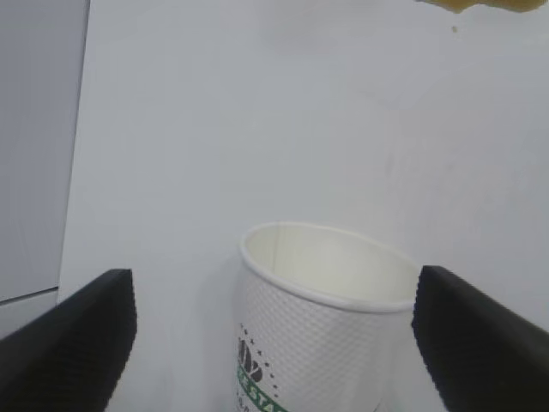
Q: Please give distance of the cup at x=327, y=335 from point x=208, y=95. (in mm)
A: around 232 millimetres
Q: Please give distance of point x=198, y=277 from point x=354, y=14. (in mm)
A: around 217 millimetres
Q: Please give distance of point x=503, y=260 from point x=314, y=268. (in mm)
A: around 112 millimetres
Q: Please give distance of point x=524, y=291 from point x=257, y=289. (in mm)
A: around 158 millimetres
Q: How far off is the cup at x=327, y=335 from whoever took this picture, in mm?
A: around 160 millimetres
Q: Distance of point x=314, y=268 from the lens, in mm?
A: around 293 millimetres
